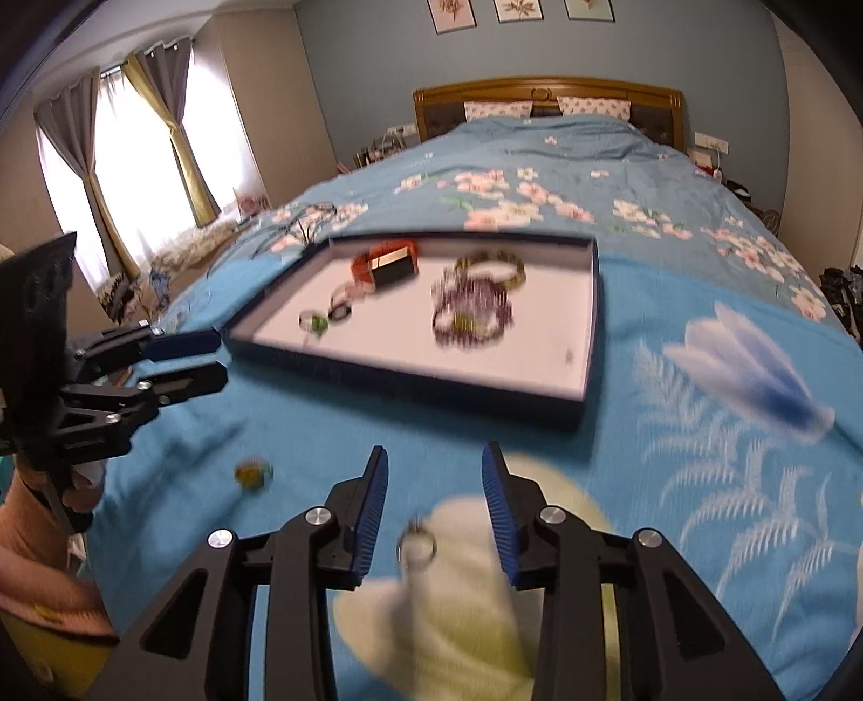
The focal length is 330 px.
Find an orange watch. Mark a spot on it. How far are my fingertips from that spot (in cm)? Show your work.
Where the fingertips would meet: pixel (436, 464), depth ≈ 12.9 cm
Orange watch: pixel (388, 263), depth ≈ 28.7 cm
Forward = object depth - fingertip depth = 28.7 - 12.9 = 15.8 cm
Right of the fingertips ≈ -4.2 cm
Down from the fingertips ≈ -13.6 cm
Total distance = √(forward² + right² + down²) = √(15.8² + (-4.2)² + (-13.6)²) = 21.3 cm
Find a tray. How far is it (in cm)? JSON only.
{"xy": [532, 376], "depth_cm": 19.4}
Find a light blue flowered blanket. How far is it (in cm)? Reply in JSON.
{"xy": [711, 366], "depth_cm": 16.5}
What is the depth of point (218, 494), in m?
0.170
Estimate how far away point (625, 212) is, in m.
0.607
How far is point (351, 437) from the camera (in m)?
0.187
